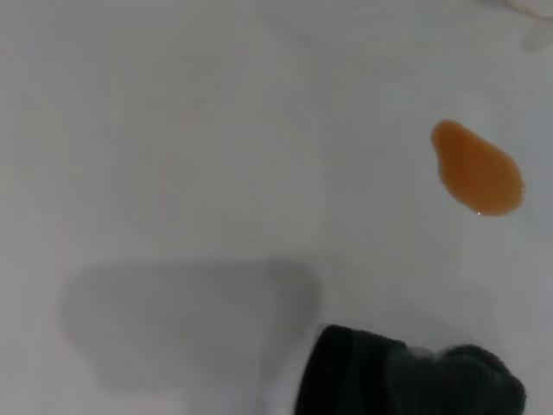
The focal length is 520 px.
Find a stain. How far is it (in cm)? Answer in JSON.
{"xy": [477, 169], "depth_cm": 24.1}
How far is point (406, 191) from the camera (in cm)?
23.8
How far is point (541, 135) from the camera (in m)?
0.246
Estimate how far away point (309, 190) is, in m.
0.238
